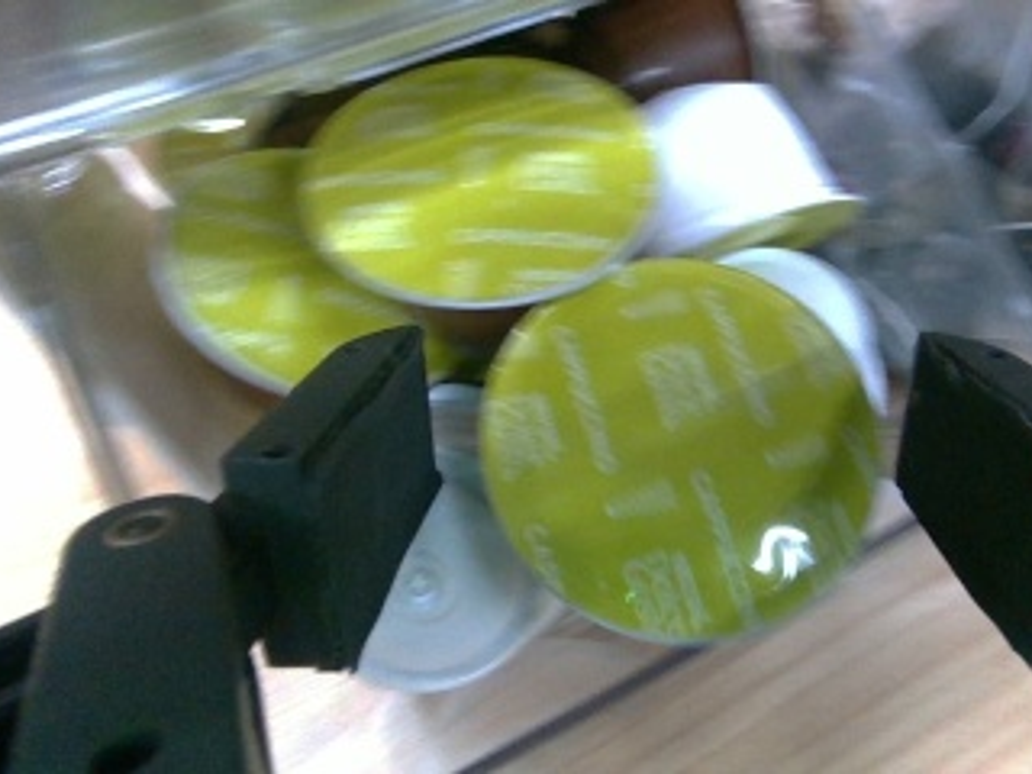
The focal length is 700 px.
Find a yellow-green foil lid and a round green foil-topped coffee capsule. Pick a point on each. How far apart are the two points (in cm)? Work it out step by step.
Yellow-green foil lid: pixel (675, 430), depth ≈ 9.4 cm
Round green foil-topped coffee capsule: pixel (262, 307), depth ≈ 11.1 cm
Gap in the image plane ≈ 6.7 cm
Depth gap = 11.1 - 9.4 = 1.7 cm
Distance = √(gap in the image plane² + depth gap²) = √(6.7² + 1.7²) = 6.9 cm
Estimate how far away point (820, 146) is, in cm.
14.9
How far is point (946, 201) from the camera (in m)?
0.145
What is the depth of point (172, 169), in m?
0.135
